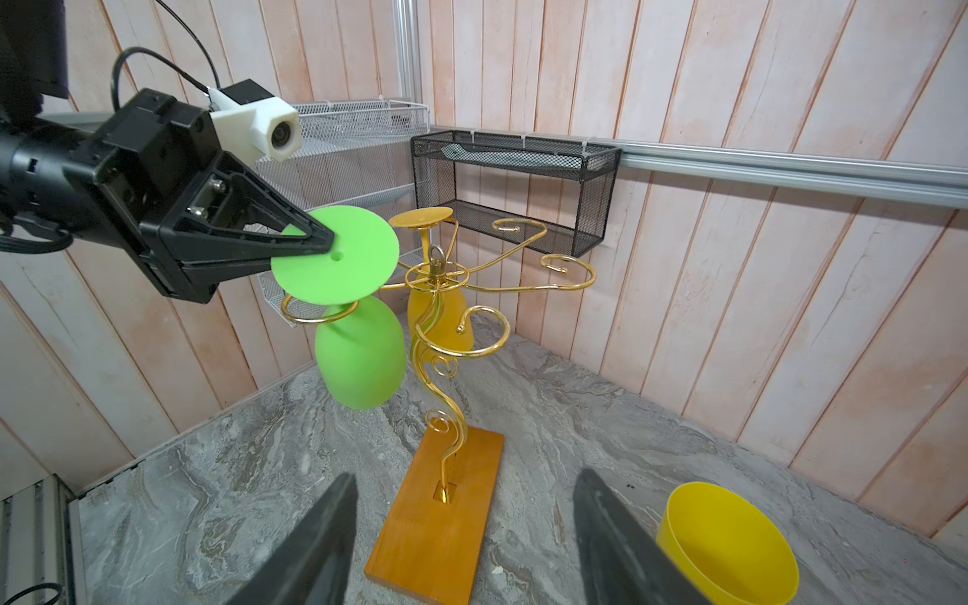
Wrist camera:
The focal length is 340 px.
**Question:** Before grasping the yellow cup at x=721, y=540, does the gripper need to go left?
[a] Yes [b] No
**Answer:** [b]

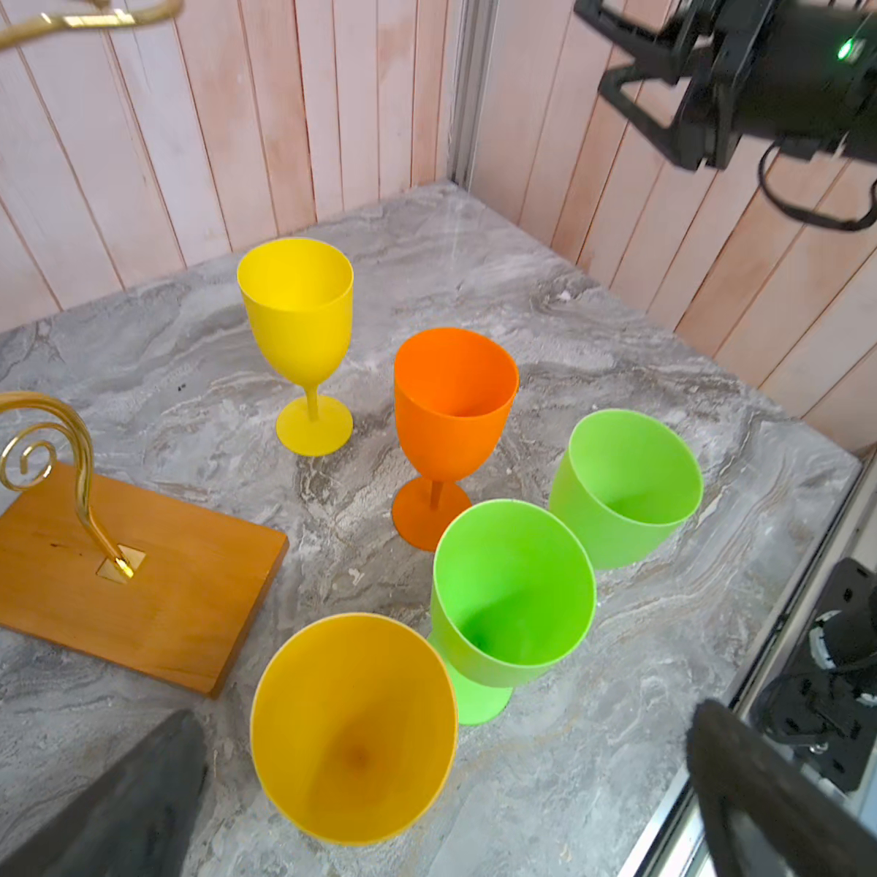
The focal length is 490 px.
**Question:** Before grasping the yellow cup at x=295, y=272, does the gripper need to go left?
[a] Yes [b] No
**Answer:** [a]

